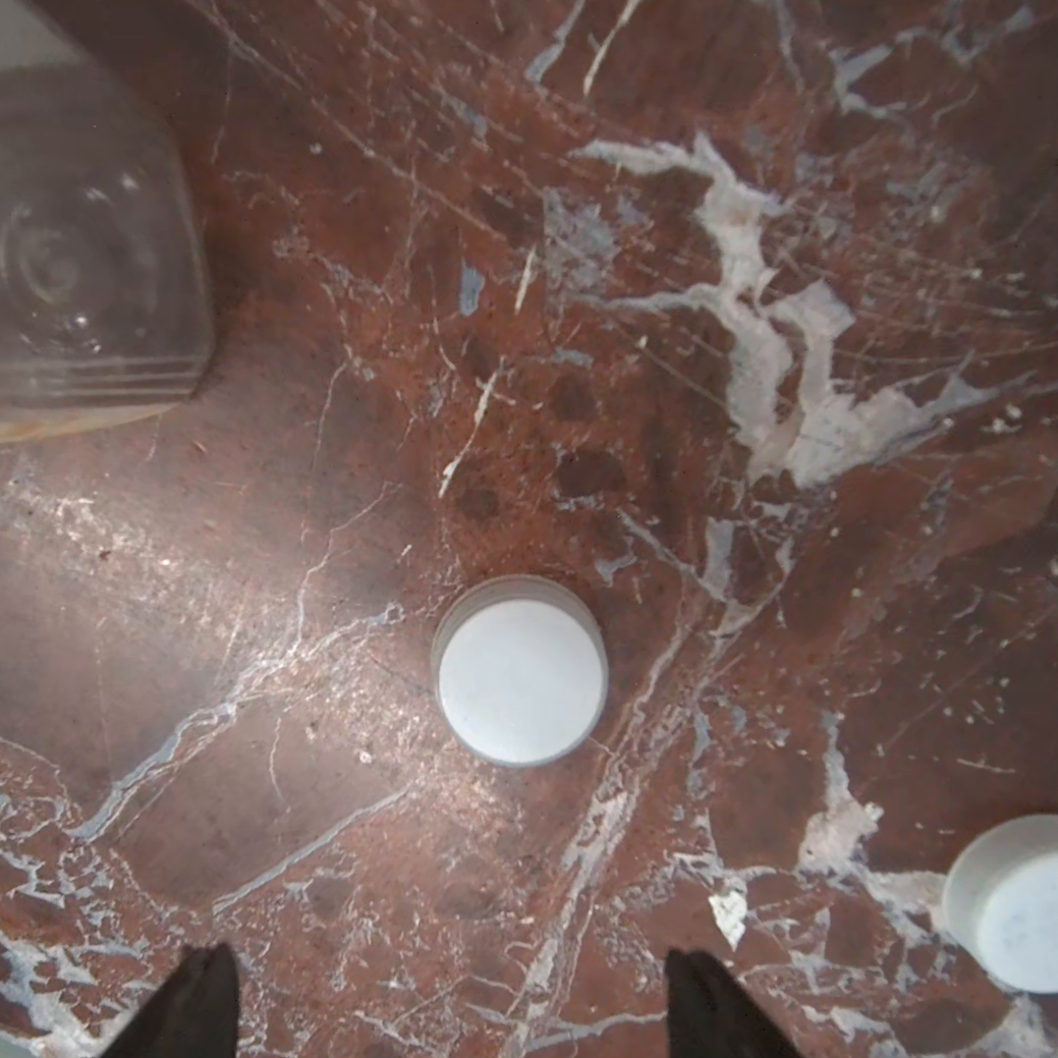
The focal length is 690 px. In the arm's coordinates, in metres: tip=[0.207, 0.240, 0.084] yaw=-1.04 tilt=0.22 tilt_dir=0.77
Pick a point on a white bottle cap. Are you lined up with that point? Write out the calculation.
White bottle cap: at (517, 647)
Going straight down, the gripper lands at: (464, 746)
Error right in the picture ~ 0.011 m
Error up in the picture ~ 0.023 m
Picture right, in the arm's axes = (cos(yaw), sin(yaw)) = (cos(-1.04), sin(-1.04)) = (0.506, -0.862)
Picture up, in the arm's axes = (-sin(yaw), cos(yaw)) = (0.862, 0.506)
Move = error right * picture right + error up * picture up = 0.011 * (0.506, -0.862) + 0.023 * (0.862, 0.506) = (0.025, 0.002) m
Target = tip + move = (0.207, 0.240) + (0.025, 0.002) = (0.232, 0.242) m
Distance to move = sqrt(0.025**2 + 0.002**2) = 0.025 m
Lined up (within 0.02 m)? 0.025 >= 0.02, so no
